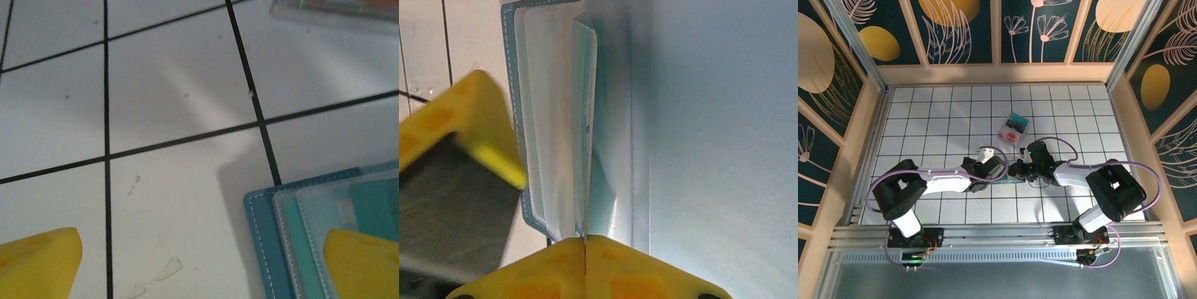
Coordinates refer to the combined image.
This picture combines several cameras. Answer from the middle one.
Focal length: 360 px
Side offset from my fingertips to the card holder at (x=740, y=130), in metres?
0.038 m right
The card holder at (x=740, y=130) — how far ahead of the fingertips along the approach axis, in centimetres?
1.0 cm
